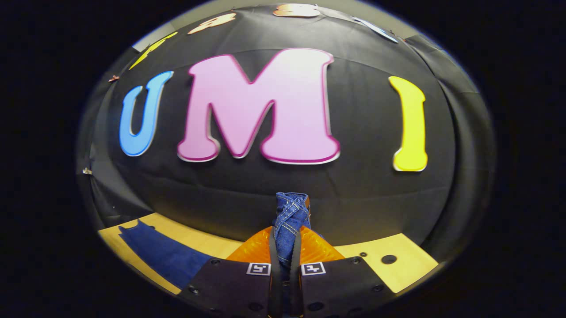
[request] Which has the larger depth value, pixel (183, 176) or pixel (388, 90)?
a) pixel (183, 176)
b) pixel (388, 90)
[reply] a)
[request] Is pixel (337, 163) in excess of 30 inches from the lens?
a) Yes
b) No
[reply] b)
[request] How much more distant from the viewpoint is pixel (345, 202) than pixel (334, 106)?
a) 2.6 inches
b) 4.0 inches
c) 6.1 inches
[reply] a)
